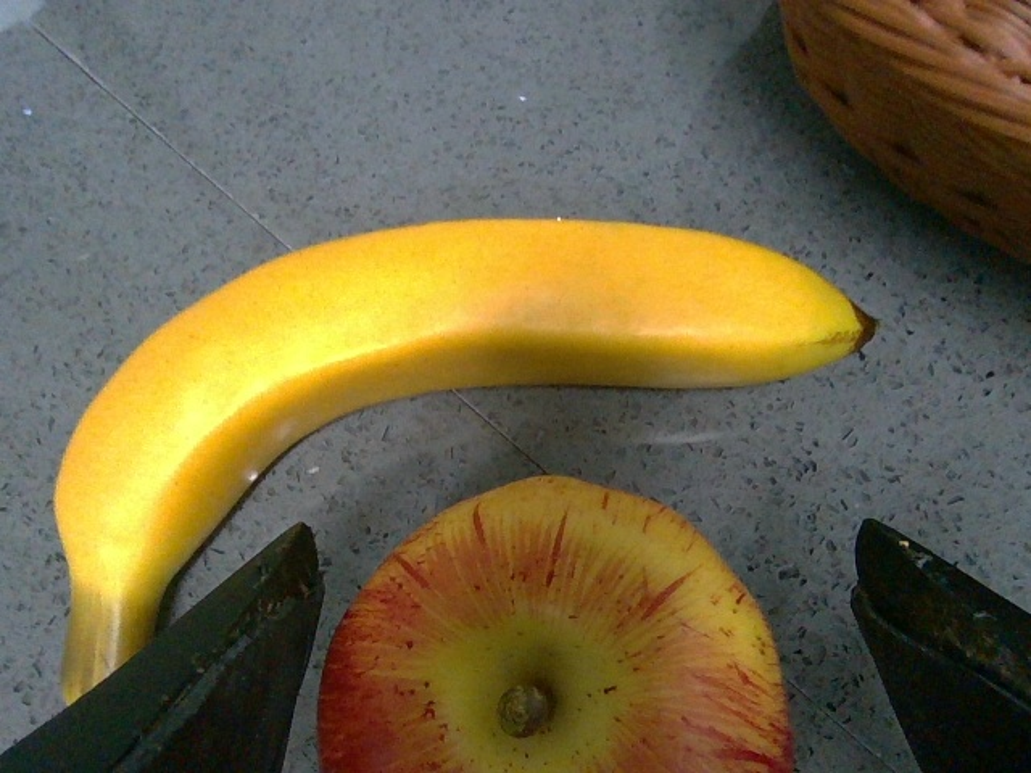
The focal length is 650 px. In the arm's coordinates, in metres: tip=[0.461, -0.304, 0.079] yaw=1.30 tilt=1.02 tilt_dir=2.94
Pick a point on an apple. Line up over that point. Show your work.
Apple: pixel (556, 627)
Where the gripper would land: (571, 531)
Error right in the image ≈ -0.002 m
Error up in the image ≈ -0.017 m
Image right, in the arm's axes = (cos(yaw), sin(yaw)) = (cos(1.30), sin(1.30)) = (0.267, 0.964)
Image up, in the arm's axes = (-sin(yaw), cos(yaw)) = (-0.964, 0.267)
Move = error right * image right + error up * image up = -0.002 * (0.267, 0.964) + (-0.017) * (-0.964, 0.267) = (0.016, -0.006) m
Target = tip + move = (0.461, -0.304) + (0.016, -0.006) = (0.477, -0.310) m
Length of the move = sqrt(0.016^2 + (-0.006)^2) = 0.017 m
Lined up already (within 0.02 m)? 0.017 < 0.02, so yes
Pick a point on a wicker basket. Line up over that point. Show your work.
Wicker basket: pixel (922, 81)
Where the gripper would land: (571, 531)
Error right in the image ≈ 0.075 m
Error up in the image ≈ 0.091 m
Image right, in the arm's axes = (cos(yaw), sin(yaw)) = (cos(1.30), sin(1.30)) = (0.267, 0.964)
Image up, in the arm's axes = (-sin(yaw), cos(yaw)) = (-0.964, 0.267)
Move = error right * image right + error up * image up = 0.075 * (0.267, 0.964) + 0.091 * (-0.964, 0.267) = (-0.068, 0.097) m
Target = tip + move = (0.461, -0.304) + (-0.068, 0.097) = (0.393, -0.207) m
Length of the move = sqrt((-0.068)^2 + 0.097^2) = 0.118 m
Lined up already (within 0.02 m)? 0.118 >= 0.02, so no
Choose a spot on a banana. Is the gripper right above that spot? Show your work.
Banana: pixel (345, 326)
Where the gripper would land: (571, 531)
Error right in the image ≈ -0.048 m
Error up in the image ≈ 0.048 m
Image right, in the arm's axes = (cos(yaw), sin(yaw)) = (cos(1.30), sin(1.30)) = (0.267, 0.964)
Image up, in the arm's axes = (-sin(yaw), cos(yaw)) = (-0.964, 0.267)
Move = error right * image right + error up * image up = -0.048 * (0.267, 0.964) + 0.048 * (-0.964, 0.267) = (-0.059, -0.033) m
Target = tip + move = (0.461, -0.304) + (-0.059, -0.033) = (0.402, -0.337) m
Length of the move = sqrt((-0.059)^2 + (-0.033)^2) = 0.068 m
Lined up (within 0.02 m)? 0.068 >= 0.02, so no
